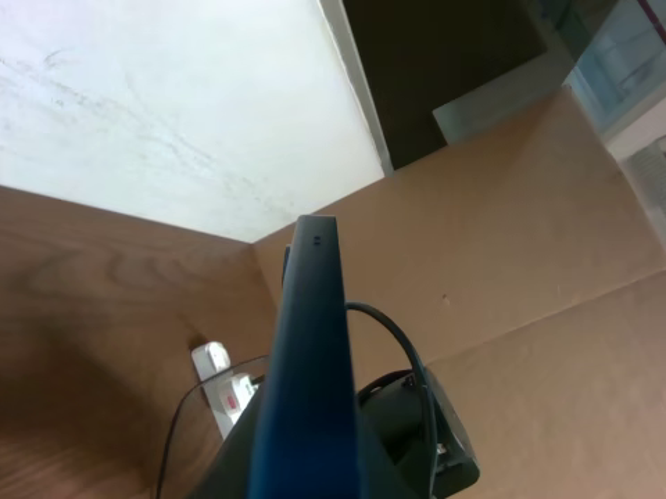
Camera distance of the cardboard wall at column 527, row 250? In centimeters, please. The depth is 92.8 centimeters.
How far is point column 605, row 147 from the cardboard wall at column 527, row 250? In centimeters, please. I'd say 25.0 centimeters.
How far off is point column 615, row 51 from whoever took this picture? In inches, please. Somewhere near 122.2 inches.
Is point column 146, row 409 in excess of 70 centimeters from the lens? no
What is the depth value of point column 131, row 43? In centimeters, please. 33.5 centimeters from the camera.
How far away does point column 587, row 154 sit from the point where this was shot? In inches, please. Approximately 35.9 inches.
